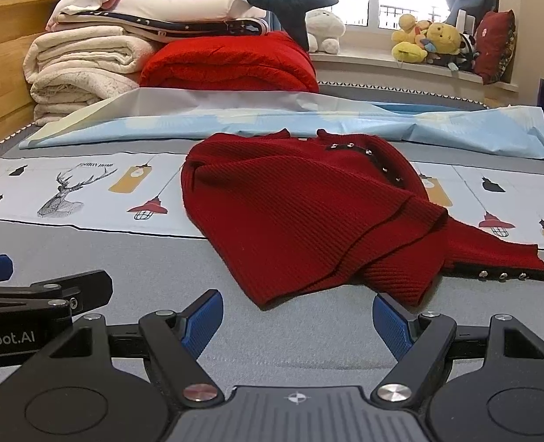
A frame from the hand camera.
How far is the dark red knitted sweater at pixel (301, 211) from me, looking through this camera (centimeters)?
Close to 46.2 cm.

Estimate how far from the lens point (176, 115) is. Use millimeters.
I'd say 963 mm.

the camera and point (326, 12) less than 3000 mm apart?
yes

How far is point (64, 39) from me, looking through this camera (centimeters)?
Point (64, 39) sits about 94.3 cm away.

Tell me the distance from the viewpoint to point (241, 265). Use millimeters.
Approximately 419 mm.

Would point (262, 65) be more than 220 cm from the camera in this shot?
no

